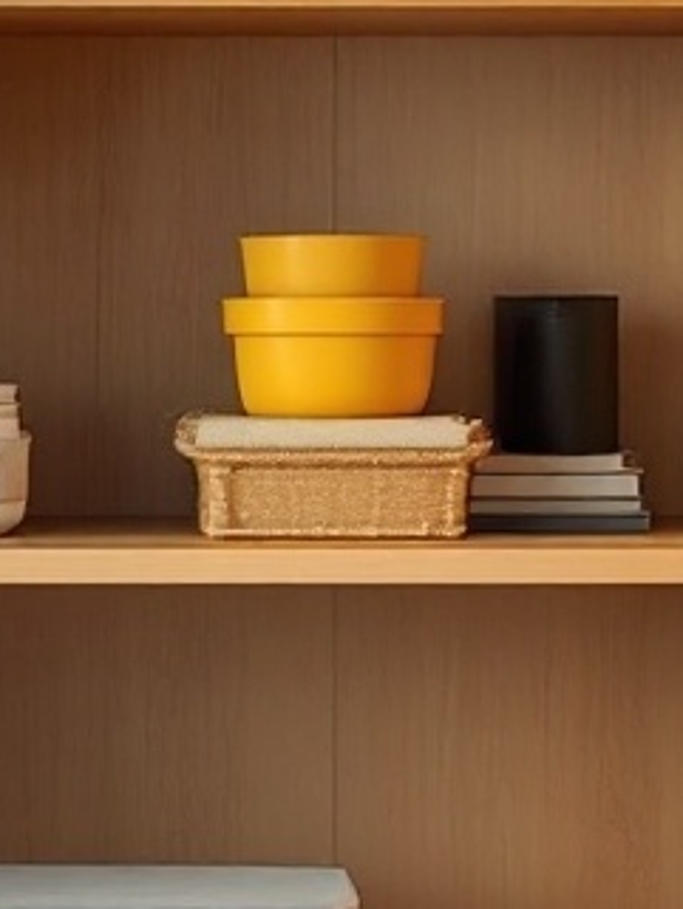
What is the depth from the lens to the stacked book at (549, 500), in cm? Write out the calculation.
Edges: (469, 495), (645, 496)
Real span across the view ≈ 15.7 cm
Span in the image = sqrt((645 - 469)^2 + (496 - 495)^2) = 176 px
Focal length ≈ 3110 px
Distance = focal length * real span / span in the image = 3110 * 15.7 / 176 = 277.4 cm
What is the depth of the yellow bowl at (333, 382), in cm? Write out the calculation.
Edges: (233, 374), (435, 374)
Real span across the view ≈ 17.6 cm
Span in the image = 435 - 233 = 202 px
Distance = focal length * real span / span in the image = 3110 * 17.6 / 202 = 271.0 cm
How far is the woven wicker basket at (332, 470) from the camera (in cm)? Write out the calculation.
Edges: (174, 448), (488, 450)
Real span across the view ≈ 26.8 cm
Span in the image = sqrt((488 - 174)^2 + (450 - 448)^2) = 314 px
Distance = focal length * real span / span in the image = 3110 * 26.8 / 314 = 265.4 cm
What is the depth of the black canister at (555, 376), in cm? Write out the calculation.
Edges: (557, 295), (557, 457)
Real span across the view ≈ 14.6 cm
Span in the image = 457 - 295 = 162 px
Distance = focal length * real span / span in the image = 3110 * 14.6 / 162 = 280.3 cm
